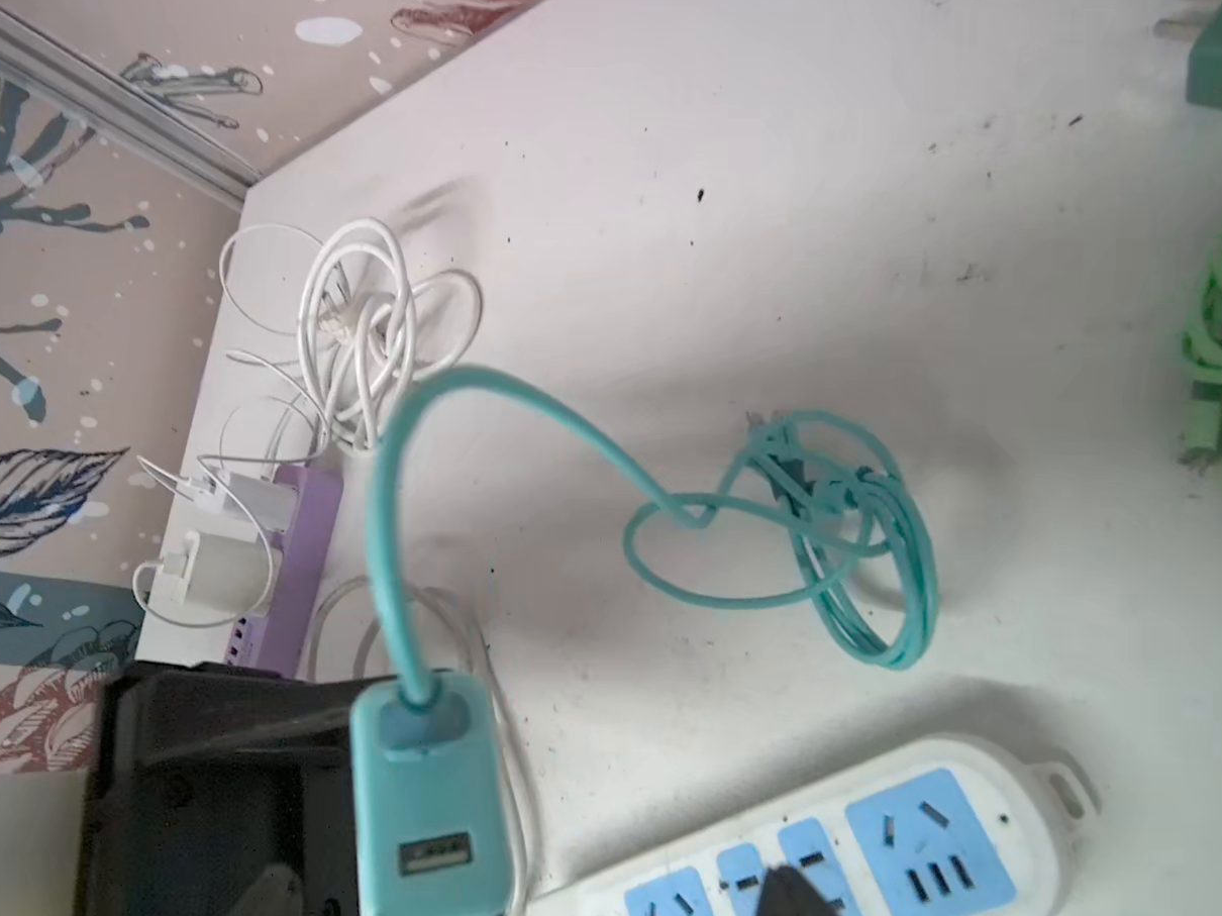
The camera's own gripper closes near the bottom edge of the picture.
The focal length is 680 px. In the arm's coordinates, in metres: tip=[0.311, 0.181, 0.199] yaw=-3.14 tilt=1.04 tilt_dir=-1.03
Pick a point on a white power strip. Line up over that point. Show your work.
White power strip: pixel (921, 838)
Spot straight below the gripper: (865, 837)
Error right in the picture: about 0.016 m
Error up in the picture: about 0.000 m
Picture right, in the arm's axes = (cos(yaw), sin(yaw)) = (cos(-3.14), sin(-3.14)) = (-1.000, -0.002)
Picture up, in the arm's axes = (-sin(yaw), cos(yaw)) = (0.002, -1.000)
Move = error right * picture right + error up * picture up = 0.016 * (-1.000, -0.002) + 0.000 * (0.002, -1.000) = (-0.016, 0.000) m
Goal = tip + move = (0.311, 0.181) + (-0.016, 0.000) = (0.295, 0.181) m
Length of the move = sqrt((-0.016)^2 + 0.000^2) = 0.016 m
Lined up before moving (within 0.02 m)? 0.016 < 0.02, so yes
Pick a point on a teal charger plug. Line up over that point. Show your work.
Teal charger plug: pixel (429, 813)
Spot straight below the gripper: (865, 837)
Error right in the picture: about -0.027 m
Error up in the picture: about 0.009 m
Picture right, in the arm's axes = (cos(yaw), sin(yaw)) = (cos(-3.14), sin(-3.14)) = (-1.000, -0.002)
Picture up, in the arm's axes = (-sin(yaw), cos(yaw)) = (0.002, -1.000)
Move = error right * picture right + error up * picture up = -0.027 * (-1.000, -0.002) + 0.009 * (0.002, -1.000) = (0.027, -0.009) m
Goal = tip + move = (0.311, 0.181) + (0.027, -0.009) = (0.338, 0.172) m
Length of the move = sqrt(0.027^2 + (-0.009)^2) = 0.028 m
Lined up before moving (within 0.02 m)? 0.028 >= 0.02, so no
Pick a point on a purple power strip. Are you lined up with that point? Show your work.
Purple power strip: pixel (268, 636)
Spot straight below the gripper: (865, 837)
Error right in the picture: about -0.378 m
Error up in the picture: about 0.107 m
Picture right, in the arm's axes = (cos(yaw), sin(yaw)) = (cos(-3.14), sin(-3.14)) = (-1.000, -0.002)
Picture up, in the arm's axes = (-sin(yaw), cos(yaw)) = (0.002, -1.000)
Move = error right * picture right + error up * picture up = -0.378 * (-1.000, -0.002) + 0.107 * (0.002, -1.000) = (0.378, -0.106) m
Goal = tip + move = (0.311, 0.181) + (0.378, -0.106) = (0.689, 0.075) m
Length of the move = sqrt(0.378^2 + (-0.106)^2) = 0.393 m
Lined up (within 0.02 m)? 0.393 >= 0.02, so no
